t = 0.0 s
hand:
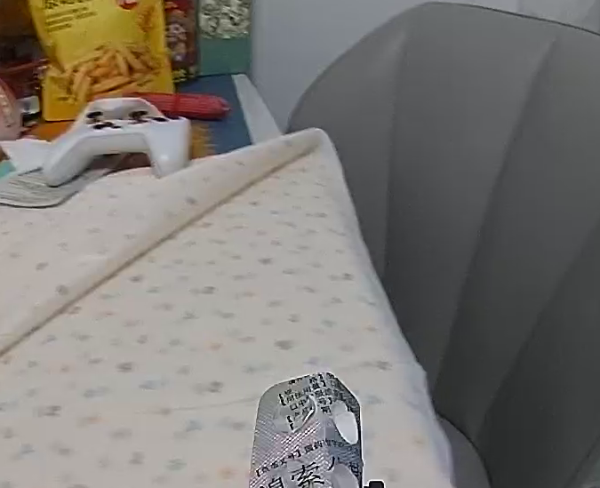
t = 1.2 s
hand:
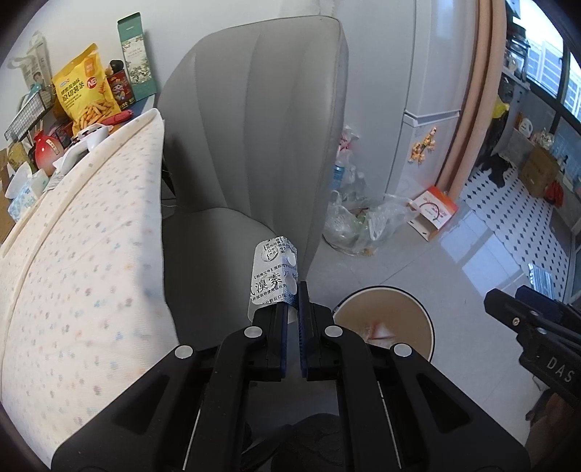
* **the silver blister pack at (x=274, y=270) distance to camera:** 0.113m
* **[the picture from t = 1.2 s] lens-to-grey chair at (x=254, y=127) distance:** 0.394m
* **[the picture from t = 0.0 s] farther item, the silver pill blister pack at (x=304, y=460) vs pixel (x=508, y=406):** pixel (x=508, y=406)
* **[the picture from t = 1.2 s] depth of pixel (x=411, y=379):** 0.049m
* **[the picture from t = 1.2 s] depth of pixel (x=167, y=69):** 0.582m
